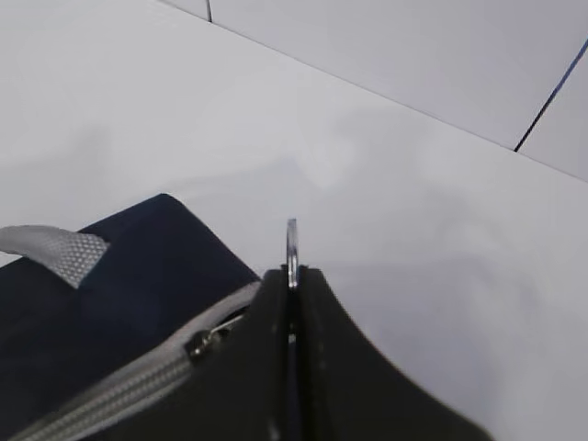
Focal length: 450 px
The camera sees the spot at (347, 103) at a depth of 510 mm.
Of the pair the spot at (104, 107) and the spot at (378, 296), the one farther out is the spot at (104, 107).
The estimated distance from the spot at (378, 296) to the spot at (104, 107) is 357 mm.
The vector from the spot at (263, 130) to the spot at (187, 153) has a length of 83 mm.
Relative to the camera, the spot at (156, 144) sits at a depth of 474 mm.
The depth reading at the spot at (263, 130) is 486 mm.
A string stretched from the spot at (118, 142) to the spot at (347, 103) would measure 252 mm.
